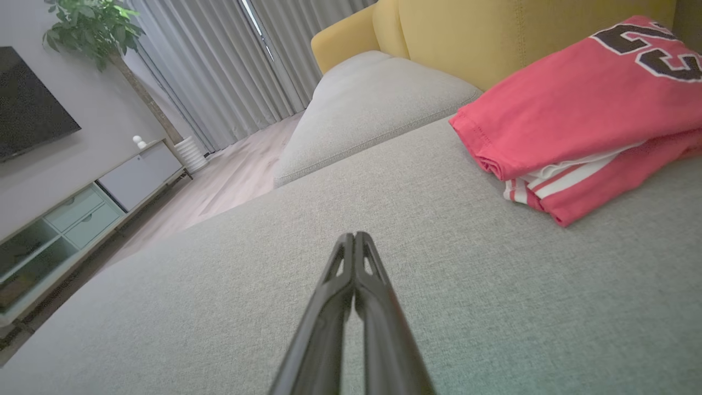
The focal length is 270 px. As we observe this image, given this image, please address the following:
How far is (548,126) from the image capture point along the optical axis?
0.21m

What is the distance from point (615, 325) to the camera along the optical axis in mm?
130

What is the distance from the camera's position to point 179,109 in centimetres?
352.2

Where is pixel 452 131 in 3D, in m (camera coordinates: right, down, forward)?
(0.134, -0.116, 0.356)

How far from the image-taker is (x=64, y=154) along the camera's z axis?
2.06 m

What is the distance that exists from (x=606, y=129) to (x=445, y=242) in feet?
0.45

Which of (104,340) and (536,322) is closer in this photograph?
(536,322)

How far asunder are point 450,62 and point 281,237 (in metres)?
0.78

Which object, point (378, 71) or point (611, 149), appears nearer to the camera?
point (611, 149)

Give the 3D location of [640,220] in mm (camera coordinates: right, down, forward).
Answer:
(181, 1, 162)

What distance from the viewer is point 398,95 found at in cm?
67.4

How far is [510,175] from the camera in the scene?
194 millimetres

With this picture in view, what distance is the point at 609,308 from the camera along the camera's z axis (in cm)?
13.6

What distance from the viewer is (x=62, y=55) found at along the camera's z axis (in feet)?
7.41

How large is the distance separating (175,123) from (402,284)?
4058mm

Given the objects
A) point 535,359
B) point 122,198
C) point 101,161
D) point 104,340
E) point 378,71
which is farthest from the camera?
point 101,161

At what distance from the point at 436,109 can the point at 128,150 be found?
3205 mm

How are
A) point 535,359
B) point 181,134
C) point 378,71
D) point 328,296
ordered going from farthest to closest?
point 181,134
point 378,71
point 535,359
point 328,296

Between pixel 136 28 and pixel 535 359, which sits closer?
pixel 535 359

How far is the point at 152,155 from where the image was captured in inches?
98.36

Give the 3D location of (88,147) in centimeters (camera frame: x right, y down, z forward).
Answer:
(-230.0, -62.9, 226.4)

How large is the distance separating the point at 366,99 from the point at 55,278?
2113 millimetres

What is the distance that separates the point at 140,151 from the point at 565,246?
121.29 inches
